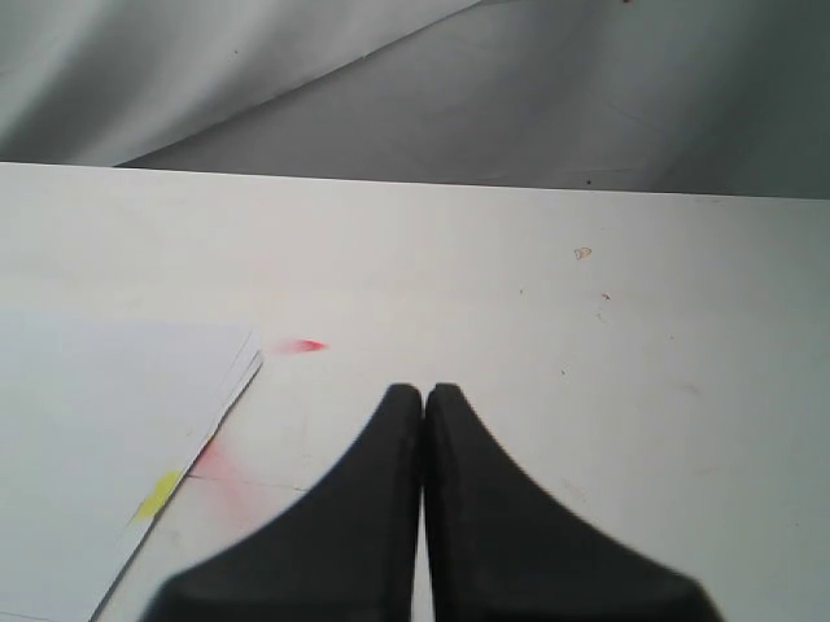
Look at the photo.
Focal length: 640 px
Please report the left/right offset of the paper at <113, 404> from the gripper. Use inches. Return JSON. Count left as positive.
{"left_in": 7.4}
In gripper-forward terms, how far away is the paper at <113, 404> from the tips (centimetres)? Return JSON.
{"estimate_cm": 25.5}
